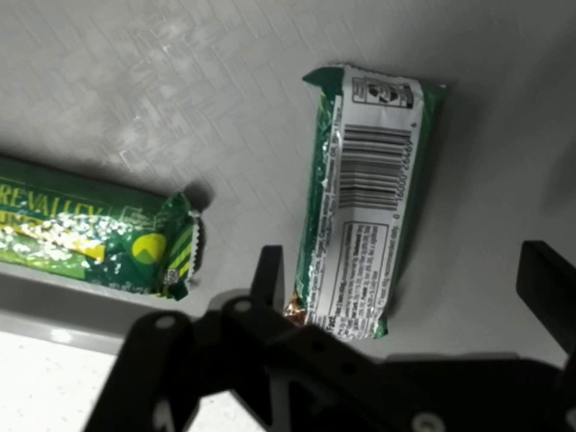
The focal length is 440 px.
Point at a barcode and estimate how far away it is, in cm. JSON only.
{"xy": [375, 146], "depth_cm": 16.2}
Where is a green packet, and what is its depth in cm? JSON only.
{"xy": [25, 215], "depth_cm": 16.8}
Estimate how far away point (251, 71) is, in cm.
17.5
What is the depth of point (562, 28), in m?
0.170
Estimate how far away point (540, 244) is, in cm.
14.9
